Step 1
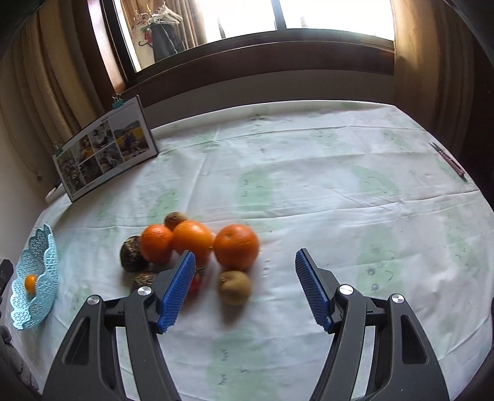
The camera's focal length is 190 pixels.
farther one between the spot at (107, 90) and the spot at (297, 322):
the spot at (107, 90)
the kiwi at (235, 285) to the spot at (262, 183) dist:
5.4 inches
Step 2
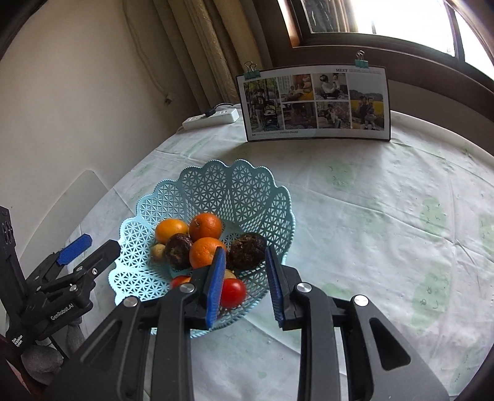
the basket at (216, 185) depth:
10.3 inches
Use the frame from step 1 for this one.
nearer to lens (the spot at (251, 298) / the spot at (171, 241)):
the spot at (251, 298)
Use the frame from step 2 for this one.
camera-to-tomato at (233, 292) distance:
5.3 inches
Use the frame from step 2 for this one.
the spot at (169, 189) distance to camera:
10.3 inches
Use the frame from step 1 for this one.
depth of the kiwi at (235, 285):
5.1 inches
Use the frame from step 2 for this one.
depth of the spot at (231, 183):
9.9 inches
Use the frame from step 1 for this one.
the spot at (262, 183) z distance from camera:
9.2 inches
